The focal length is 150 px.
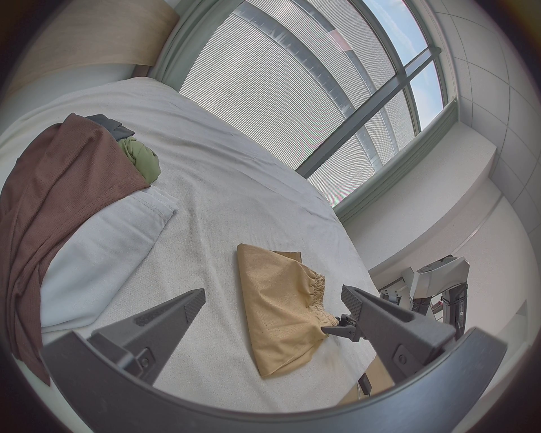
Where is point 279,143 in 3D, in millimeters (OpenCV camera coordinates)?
(93, -699, 1299)

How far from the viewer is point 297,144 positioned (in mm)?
1345

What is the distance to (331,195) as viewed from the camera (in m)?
1.75

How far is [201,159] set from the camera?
0.42m

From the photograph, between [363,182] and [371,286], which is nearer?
[371,286]

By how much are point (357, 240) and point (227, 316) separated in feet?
6.75

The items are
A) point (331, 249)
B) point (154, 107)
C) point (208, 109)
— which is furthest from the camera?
point (208, 109)

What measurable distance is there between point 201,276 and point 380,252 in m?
2.07

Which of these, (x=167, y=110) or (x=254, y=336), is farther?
(x=167, y=110)

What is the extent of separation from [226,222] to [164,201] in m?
0.15

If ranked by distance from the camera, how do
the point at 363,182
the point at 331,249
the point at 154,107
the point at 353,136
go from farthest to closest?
the point at 363,182 → the point at 353,136 → the point at 331,249 → the point at 154,107

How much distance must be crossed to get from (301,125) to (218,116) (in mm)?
737

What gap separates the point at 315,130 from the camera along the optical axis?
1.26 meters

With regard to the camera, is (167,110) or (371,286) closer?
(167,110)

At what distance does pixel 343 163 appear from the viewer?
4.773 feet

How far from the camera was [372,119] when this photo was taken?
43.95 inches

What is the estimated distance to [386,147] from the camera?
134.8 centimetres

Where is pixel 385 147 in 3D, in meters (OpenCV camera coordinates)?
(1.357, -0.813, 1.345)

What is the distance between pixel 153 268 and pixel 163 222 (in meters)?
0.08

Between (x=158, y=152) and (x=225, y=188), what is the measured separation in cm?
21.7

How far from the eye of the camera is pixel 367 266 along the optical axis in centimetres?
163.3

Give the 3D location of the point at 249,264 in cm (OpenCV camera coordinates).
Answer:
(-4.0, 9.3, 27.7)

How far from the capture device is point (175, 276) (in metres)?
0.20
